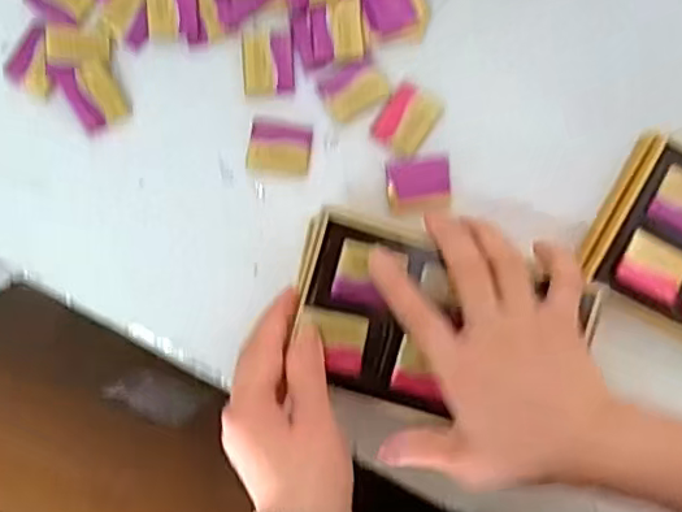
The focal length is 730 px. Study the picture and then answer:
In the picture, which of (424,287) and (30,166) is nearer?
(424,287)

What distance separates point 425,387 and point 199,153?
20.7 cm

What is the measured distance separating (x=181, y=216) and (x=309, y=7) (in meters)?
0.157

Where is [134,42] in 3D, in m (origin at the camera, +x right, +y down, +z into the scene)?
(-0.133, -0.137, 0.466)

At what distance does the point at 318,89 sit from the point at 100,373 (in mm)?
354

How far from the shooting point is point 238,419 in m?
0.386

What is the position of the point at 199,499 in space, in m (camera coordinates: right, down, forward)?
(-0.110, 0.189, 0.564)

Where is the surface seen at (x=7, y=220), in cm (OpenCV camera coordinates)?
(-21.9, -2.3, 47.1)

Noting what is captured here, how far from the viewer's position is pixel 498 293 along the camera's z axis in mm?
401

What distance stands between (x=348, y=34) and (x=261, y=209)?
125 mm

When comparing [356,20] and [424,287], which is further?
[356,20]

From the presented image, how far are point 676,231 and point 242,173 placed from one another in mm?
273

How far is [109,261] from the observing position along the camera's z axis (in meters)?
0.479

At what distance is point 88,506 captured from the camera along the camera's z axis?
1.688 feet

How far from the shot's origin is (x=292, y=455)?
0.376m

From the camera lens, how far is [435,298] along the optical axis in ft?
1.366

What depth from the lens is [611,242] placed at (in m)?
0.463

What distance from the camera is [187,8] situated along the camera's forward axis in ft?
1.512

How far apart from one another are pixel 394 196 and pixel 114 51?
0.202m

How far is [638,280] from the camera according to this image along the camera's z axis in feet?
1.515

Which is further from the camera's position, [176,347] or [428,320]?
[176,347]
